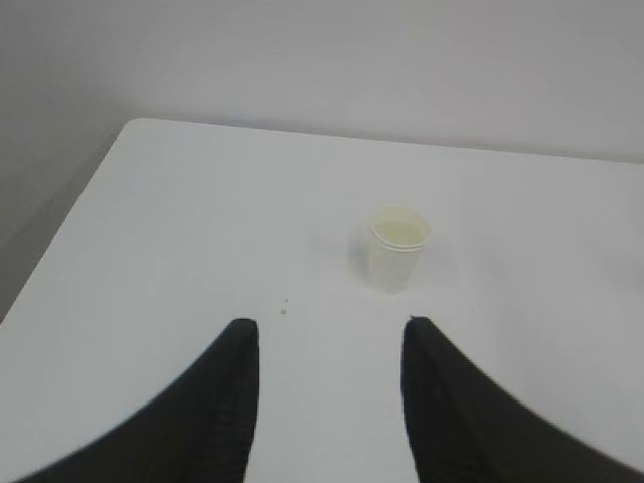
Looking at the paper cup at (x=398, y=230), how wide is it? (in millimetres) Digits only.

55

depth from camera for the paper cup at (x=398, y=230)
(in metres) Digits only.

0.572

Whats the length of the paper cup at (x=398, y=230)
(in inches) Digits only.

3.9

